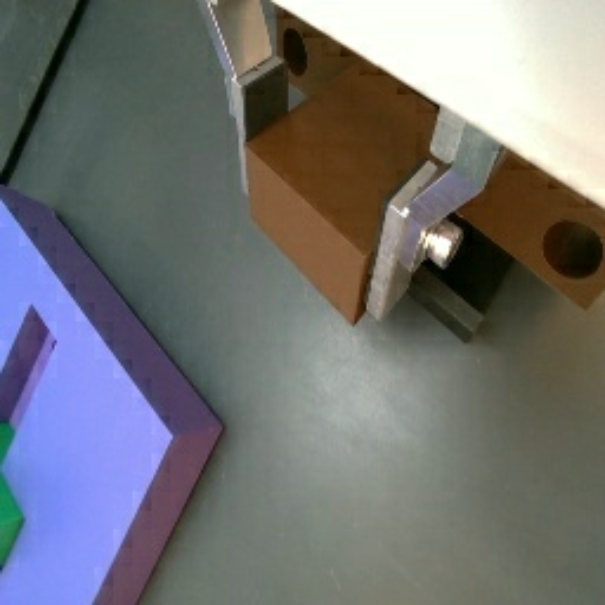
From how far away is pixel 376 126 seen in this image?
0.528ft

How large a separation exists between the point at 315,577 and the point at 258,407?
81 millimetres

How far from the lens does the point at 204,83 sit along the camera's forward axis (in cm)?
28.1

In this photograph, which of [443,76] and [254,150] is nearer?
[443,76]

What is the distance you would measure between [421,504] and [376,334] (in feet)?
0.237

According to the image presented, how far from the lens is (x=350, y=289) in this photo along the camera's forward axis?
0.140 meters

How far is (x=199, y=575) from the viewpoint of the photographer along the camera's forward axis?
23.7cm

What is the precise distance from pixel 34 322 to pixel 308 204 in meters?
0.218

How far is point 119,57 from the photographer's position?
0.318 m

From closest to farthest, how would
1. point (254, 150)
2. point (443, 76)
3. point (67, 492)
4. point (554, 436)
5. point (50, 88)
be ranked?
1. point (443, 76)
2. point (254, 150)
3. point (554, 436)
4. point (67, 492)
5. point (50, 88)

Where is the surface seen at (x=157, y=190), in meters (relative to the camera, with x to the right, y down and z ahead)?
(-0.107, -0.067, 0.286)

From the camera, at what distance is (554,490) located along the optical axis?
0.176m

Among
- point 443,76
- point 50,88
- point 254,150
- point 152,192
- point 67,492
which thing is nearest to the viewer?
point 443,76

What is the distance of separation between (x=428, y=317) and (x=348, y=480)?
0.083 metres

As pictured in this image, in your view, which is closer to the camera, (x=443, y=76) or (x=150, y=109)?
(x=443, y=76)

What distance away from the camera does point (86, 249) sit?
1.007 ft

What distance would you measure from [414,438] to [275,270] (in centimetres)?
11.4

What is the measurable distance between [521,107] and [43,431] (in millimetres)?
267

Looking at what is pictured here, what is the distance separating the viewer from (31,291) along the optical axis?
24.4 centimetres

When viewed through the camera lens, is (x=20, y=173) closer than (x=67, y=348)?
No

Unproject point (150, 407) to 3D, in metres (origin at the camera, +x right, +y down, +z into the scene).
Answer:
(-0.078, 0.042, 0.199)

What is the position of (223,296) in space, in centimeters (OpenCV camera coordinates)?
(-4.9, -0.4, 25.4)

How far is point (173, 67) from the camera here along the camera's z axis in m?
0.294
